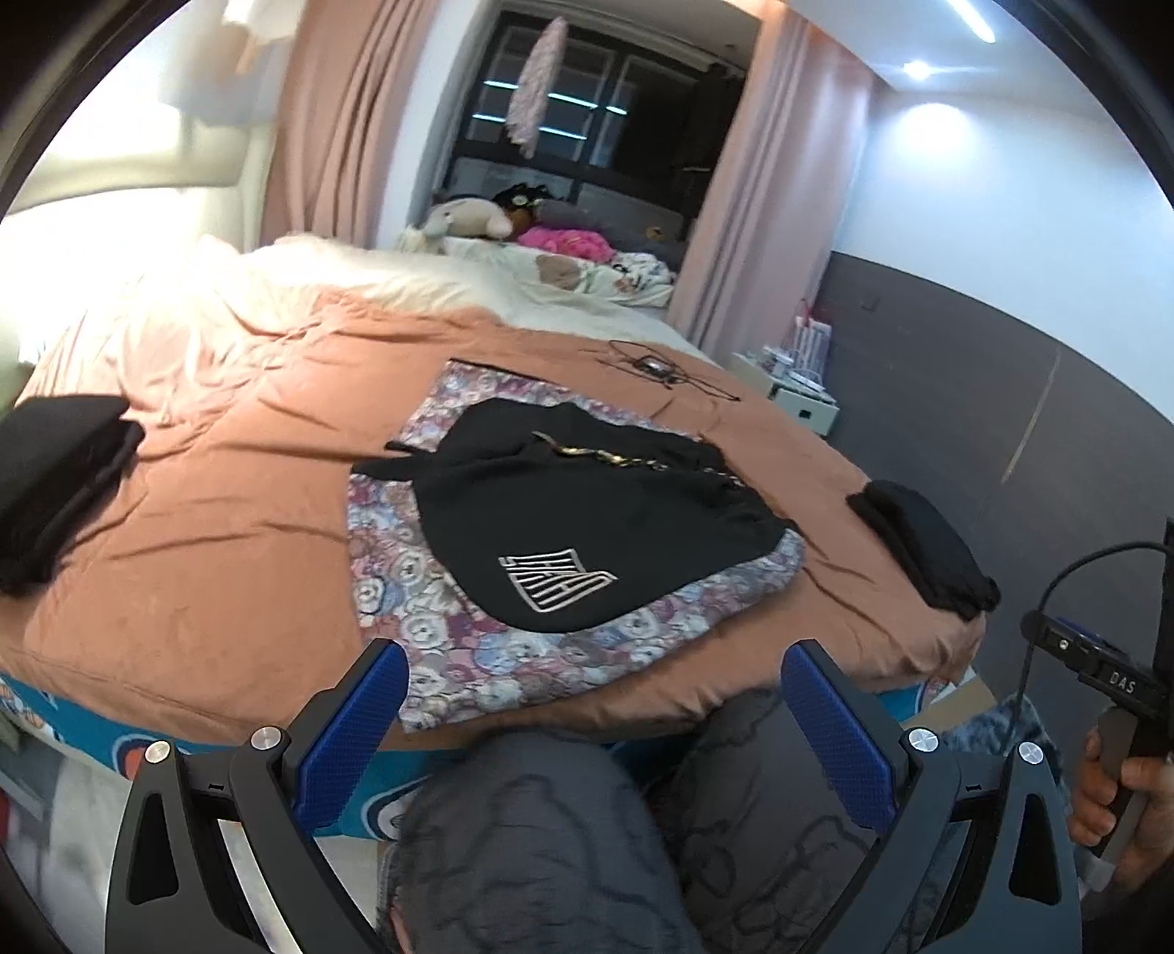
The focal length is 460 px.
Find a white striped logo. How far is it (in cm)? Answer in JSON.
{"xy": [552, 581], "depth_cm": 36.7}
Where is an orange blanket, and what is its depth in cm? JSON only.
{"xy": [242, 621], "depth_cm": 25.6}
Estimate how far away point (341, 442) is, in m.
0.486
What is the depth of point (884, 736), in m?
0.065
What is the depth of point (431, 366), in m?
0.732
